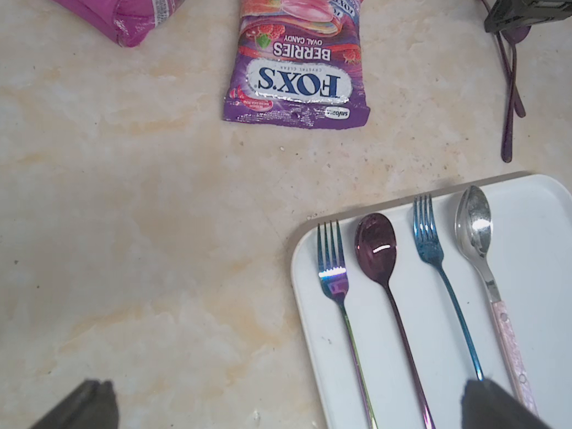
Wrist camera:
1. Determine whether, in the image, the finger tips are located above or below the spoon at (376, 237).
below
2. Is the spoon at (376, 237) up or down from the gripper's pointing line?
down
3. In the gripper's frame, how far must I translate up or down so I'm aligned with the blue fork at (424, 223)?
9.8 cm down
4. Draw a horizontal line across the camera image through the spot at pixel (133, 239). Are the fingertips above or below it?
below
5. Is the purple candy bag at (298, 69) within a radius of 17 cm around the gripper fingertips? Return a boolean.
false
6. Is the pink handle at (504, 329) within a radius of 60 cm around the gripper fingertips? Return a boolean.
true
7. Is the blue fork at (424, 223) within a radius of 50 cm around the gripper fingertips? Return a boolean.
true
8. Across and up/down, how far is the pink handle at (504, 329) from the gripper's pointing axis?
19.5 cm right / 16.2 cm down
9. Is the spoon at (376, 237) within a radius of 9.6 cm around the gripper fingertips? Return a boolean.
false
